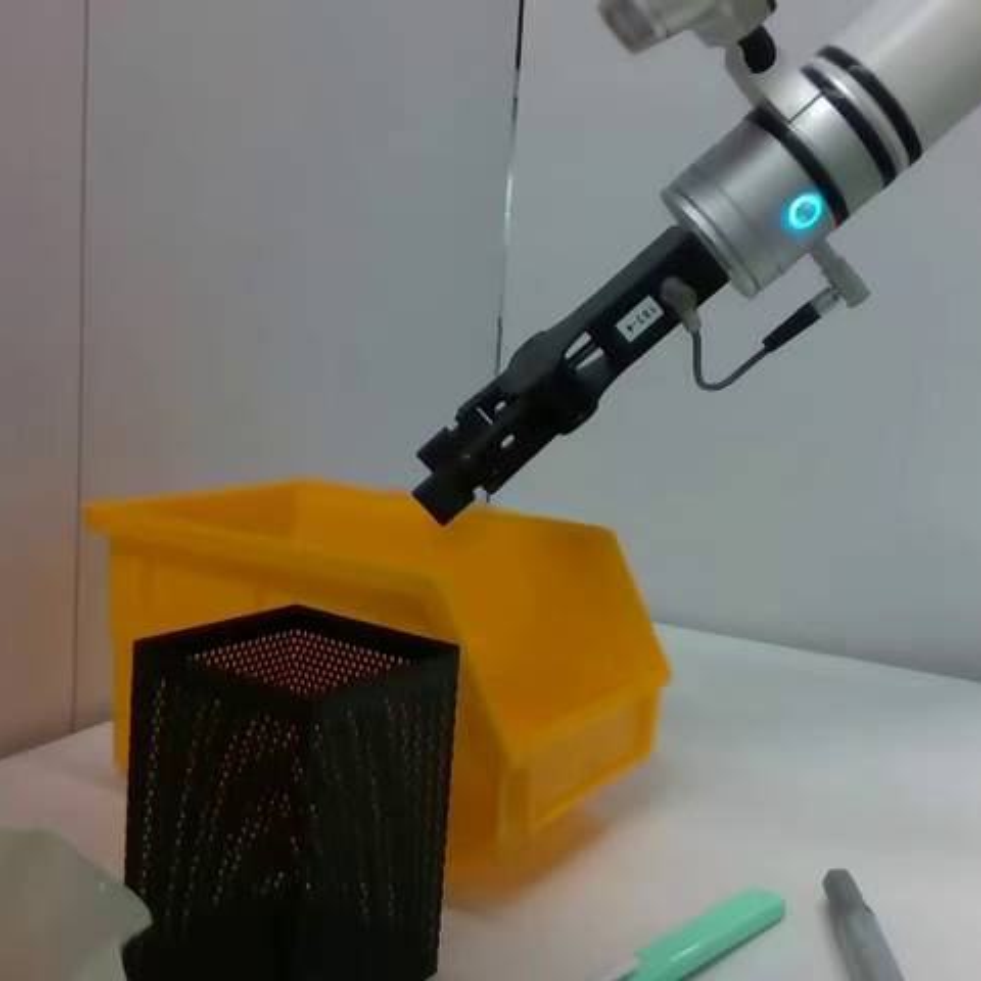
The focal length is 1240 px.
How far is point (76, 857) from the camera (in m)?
0.341
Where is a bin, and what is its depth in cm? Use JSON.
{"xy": [534, 597], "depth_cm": 56.2}
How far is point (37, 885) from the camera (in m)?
0.341
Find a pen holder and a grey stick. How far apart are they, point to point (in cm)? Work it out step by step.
Pen holder: at (295, 730), depth ≈ 33.3 cm
Grey stick: at (861, 941), depth ≈ 41.9 cm
Gap in the image plane ≈ 19.5 cm
Depth gap = 41.9 − 33.3 = 8.6 cm
Straight-line distance = √(gap in the image plane² + depth gap²) = √(19.5² + 8.6²) = 21.3 cm
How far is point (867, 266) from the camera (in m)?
0.808
